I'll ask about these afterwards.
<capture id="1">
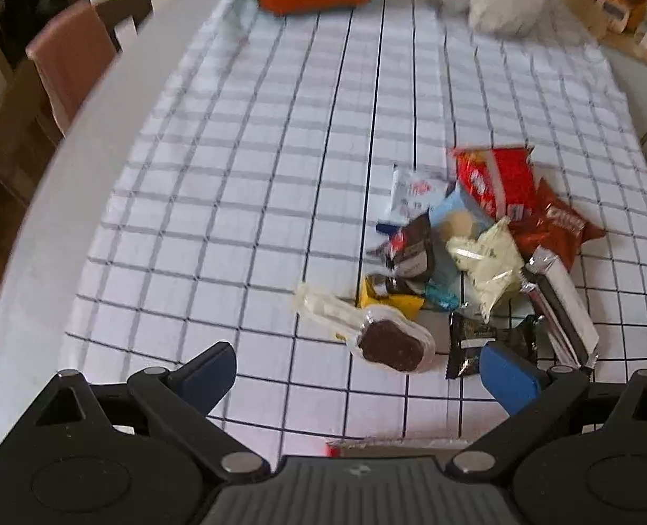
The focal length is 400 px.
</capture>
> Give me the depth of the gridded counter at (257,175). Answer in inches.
approximately 15.1 in
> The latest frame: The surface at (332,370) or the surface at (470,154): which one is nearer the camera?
the surface at (332,370)
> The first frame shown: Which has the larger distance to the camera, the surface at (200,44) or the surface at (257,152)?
the surface at (200,44)
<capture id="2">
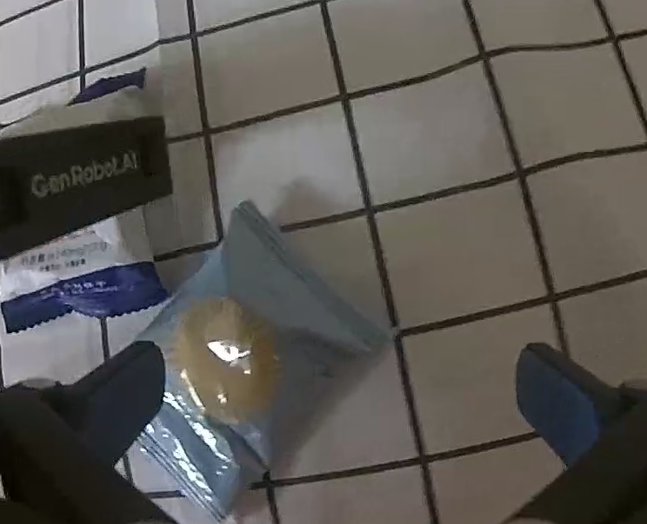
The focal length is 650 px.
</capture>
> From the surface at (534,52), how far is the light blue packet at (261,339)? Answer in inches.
approximately 4.8 in
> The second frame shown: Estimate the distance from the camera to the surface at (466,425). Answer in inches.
approximately 7.1 in
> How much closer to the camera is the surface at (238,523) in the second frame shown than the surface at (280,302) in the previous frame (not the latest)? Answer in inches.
5.5 in
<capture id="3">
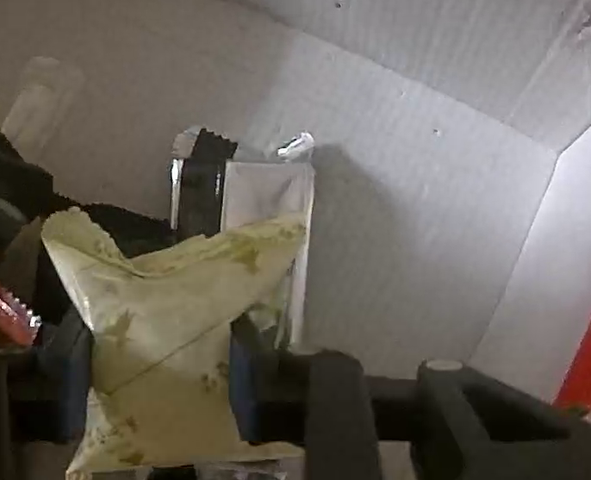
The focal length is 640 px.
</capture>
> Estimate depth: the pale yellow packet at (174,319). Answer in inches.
approximately 5.0 in
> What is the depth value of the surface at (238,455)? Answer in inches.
approximately 5.1 in
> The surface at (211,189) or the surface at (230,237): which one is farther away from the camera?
the surface at (211,189)
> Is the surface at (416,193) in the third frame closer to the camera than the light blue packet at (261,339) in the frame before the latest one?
nope
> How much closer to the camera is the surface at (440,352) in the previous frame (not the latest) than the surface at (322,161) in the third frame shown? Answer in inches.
1.5 in
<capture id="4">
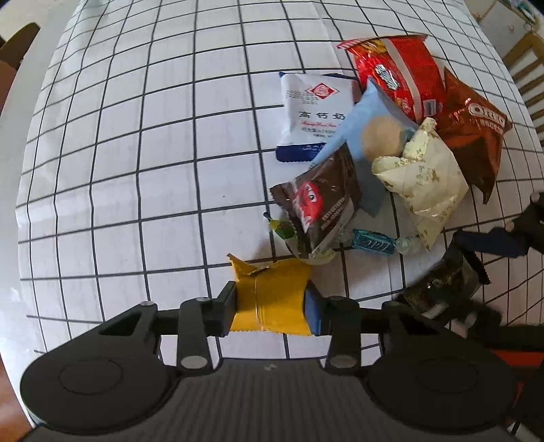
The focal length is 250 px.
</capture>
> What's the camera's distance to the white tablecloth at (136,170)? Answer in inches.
approximately 6.9 in
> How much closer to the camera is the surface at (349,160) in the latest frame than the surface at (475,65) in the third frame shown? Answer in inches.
2.5 in
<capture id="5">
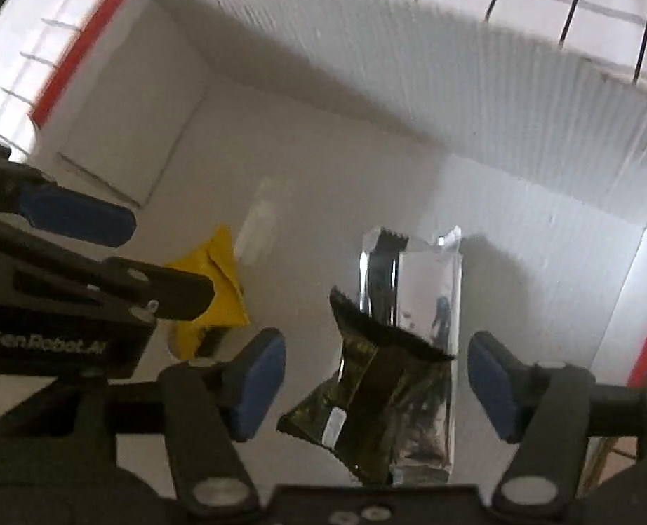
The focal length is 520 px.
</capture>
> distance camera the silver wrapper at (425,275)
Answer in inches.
approximately 9.0 in
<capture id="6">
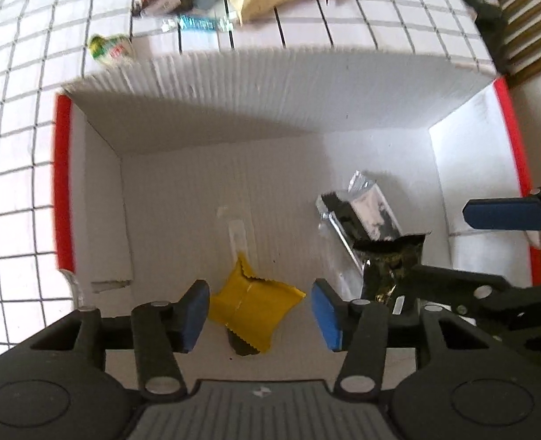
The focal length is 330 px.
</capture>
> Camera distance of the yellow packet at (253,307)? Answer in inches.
approximately 8.2 in
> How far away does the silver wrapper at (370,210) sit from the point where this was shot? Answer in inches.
approximately 9.4 in
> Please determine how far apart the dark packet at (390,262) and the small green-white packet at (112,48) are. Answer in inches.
approximately 11.1 in
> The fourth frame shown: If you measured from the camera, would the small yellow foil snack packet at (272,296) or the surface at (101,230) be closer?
the small yellow foil snack packet at (272,296)
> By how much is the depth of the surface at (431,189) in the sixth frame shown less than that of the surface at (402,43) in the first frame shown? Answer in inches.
8.5 in
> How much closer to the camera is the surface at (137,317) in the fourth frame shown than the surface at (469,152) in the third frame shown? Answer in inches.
5.4 in
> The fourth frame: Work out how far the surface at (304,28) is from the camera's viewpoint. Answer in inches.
approximately 7.6 in
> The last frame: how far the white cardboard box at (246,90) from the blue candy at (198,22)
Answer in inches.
approximately 5.5 in
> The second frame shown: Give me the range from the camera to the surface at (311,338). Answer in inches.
approximately 7.4 in
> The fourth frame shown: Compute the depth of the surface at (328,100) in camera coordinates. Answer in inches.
approximately 6.5 in
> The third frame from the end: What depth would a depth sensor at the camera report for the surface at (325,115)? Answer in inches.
approximately 6.5 in
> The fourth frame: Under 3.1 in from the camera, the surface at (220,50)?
nope
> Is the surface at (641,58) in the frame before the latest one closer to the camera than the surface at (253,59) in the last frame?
nope
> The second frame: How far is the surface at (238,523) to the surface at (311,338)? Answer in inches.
approximately 2.5 in
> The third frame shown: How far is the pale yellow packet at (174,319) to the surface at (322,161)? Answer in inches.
approximately 4.3 in
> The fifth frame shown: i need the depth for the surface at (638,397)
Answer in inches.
approximately 3.1 in
